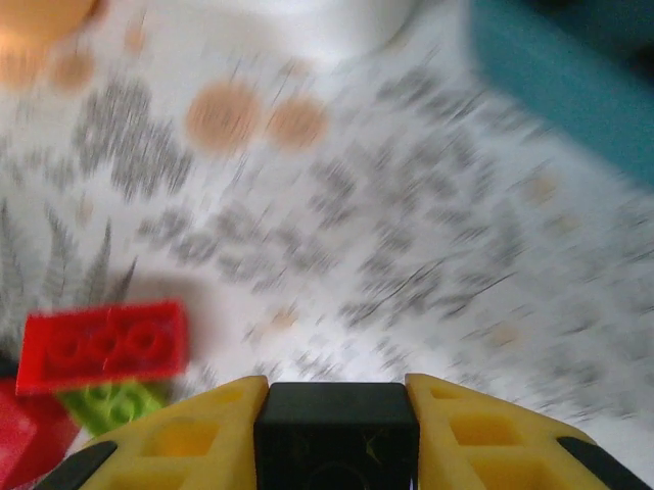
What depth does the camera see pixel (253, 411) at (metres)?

I'd say 0.073m.

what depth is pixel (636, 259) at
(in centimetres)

Approximately 16.5cm.

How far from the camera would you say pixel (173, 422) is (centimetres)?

Maybe 7.0cm.

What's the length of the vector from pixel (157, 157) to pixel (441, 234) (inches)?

6.1in or so.

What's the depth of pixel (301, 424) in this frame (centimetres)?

Roughly 7.1cm from the viewpoint.

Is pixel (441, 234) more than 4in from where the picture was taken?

yes

